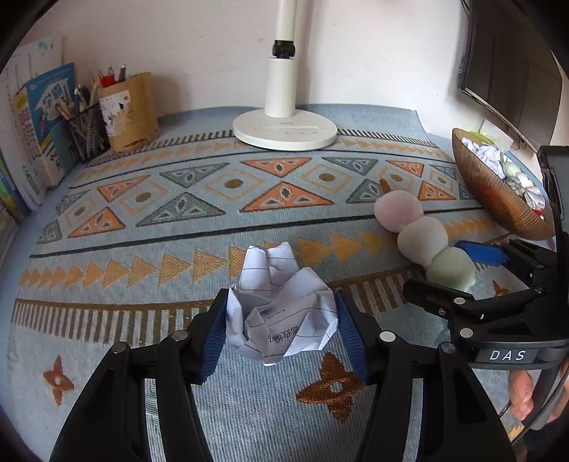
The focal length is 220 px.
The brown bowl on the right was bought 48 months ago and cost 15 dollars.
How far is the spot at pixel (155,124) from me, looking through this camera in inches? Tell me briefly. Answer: Depth: 11.1 inches.
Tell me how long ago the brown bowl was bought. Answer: The brown bowl was bought 48 months ago.
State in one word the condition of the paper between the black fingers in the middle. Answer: Crumpled
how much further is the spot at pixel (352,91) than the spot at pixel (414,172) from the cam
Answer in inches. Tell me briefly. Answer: About 3.6 inches further away.
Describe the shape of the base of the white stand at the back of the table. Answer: The base of the white stand is round and flat, like a disc.
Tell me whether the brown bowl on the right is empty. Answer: No, it isn't.
